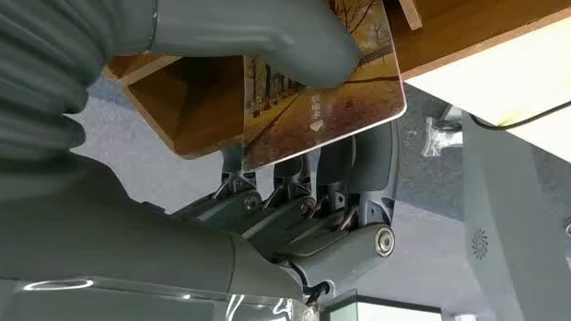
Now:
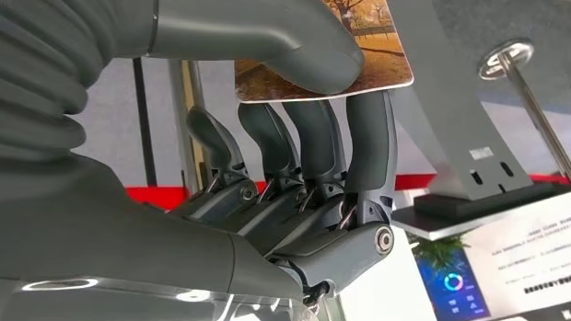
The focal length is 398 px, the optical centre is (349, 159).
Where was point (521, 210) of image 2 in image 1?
out of view
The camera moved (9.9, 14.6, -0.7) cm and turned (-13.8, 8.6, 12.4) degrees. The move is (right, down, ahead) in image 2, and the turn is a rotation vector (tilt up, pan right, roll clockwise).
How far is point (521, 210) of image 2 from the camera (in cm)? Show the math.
Same point in image 1: out of view, so can't triangulate
Depth: about 98.8 cm
